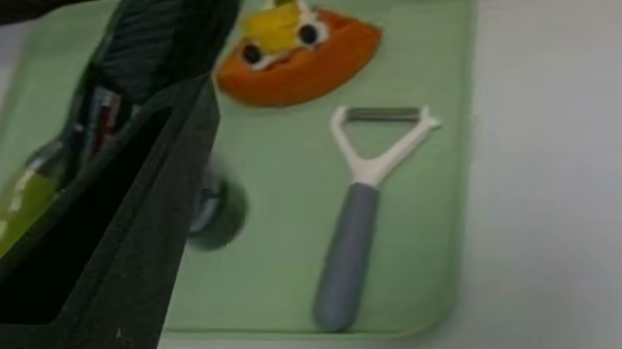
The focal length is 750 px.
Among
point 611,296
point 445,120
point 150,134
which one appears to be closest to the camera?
point 150,134

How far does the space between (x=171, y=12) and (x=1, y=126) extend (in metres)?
0.187

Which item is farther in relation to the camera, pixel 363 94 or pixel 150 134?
pixel 363 94

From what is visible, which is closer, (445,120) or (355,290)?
(355,290)

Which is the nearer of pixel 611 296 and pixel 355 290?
pixel 611 296

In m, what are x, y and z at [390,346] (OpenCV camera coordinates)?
(0.044, 0.092, 0.402)

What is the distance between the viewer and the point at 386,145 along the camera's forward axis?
453 mm

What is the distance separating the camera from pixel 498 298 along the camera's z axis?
385 millimetres

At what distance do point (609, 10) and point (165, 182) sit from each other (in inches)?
15.41

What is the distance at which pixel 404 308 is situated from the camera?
40.5 centimetres

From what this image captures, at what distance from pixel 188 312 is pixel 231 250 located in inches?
1.74

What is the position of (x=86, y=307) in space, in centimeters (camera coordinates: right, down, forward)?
(-2.2, 1.3, 8.0)

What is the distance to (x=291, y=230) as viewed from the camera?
0.459m

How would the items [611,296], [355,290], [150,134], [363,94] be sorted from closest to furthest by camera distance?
[150,134]
[611,296]
[355,290]
[363,94]

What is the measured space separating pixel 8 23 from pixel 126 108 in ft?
0.757

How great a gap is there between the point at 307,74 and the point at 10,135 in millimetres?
264

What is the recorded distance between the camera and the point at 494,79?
17.33 inches

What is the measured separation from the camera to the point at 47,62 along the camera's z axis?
628mm

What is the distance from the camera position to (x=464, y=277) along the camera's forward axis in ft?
1.307

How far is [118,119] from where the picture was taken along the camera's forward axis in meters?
0.514

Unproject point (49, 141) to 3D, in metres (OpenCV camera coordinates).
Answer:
(-0.189, -0.026, 0.586)

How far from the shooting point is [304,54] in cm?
46.5

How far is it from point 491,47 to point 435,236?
127mm
